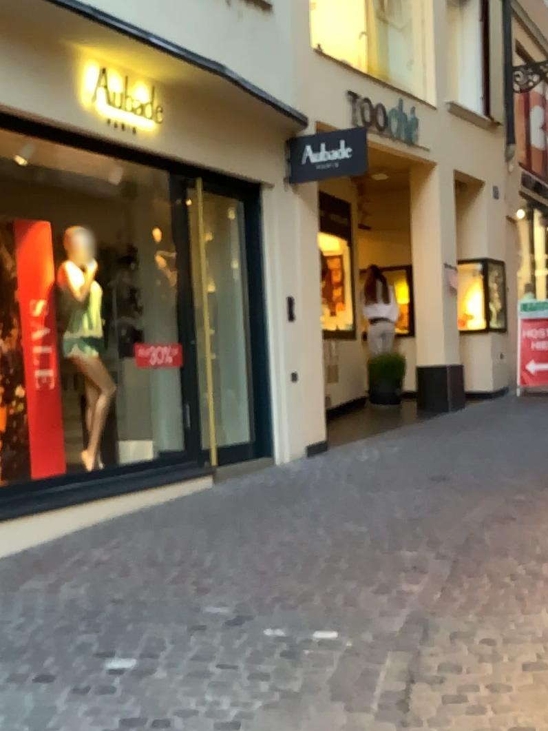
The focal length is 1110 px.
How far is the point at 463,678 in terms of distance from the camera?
12.4ft

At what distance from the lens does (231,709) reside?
3.60m

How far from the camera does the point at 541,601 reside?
15.2 ft

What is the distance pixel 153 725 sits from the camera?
11.4ft

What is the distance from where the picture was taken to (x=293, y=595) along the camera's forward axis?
195 inches
